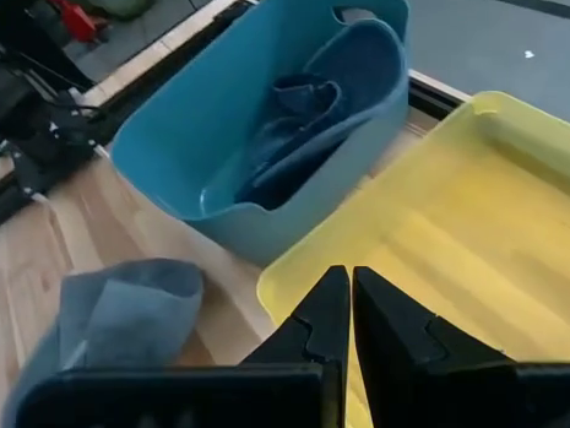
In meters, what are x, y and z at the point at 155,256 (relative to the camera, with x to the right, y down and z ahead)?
(-0.142, 0.047, 0.451)

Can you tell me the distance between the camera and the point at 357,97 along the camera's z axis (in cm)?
35.6

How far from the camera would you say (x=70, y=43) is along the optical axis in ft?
9.991

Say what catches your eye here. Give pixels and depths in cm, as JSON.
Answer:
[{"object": "yellow tray", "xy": [506, 237], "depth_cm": 31.0}, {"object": "blue bin", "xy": [238, 137], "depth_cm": 47.2}]

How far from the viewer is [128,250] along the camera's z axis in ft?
1.550

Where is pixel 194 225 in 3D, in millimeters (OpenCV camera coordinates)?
(-67, 8, 302)

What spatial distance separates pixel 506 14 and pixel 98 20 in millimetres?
2779

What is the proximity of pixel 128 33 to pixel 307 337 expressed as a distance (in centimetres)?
336.9

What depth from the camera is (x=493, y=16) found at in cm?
171.0

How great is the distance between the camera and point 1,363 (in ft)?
1.477

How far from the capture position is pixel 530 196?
0.319 metres

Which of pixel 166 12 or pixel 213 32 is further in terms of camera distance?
pixel 166 12

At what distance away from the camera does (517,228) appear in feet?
1.016

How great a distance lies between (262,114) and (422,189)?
215 mm

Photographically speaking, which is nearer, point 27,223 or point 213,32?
point 27,223

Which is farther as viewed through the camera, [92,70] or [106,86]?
[92,70]

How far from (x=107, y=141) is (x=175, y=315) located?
40.0 cm

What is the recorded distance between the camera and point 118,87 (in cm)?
69.0
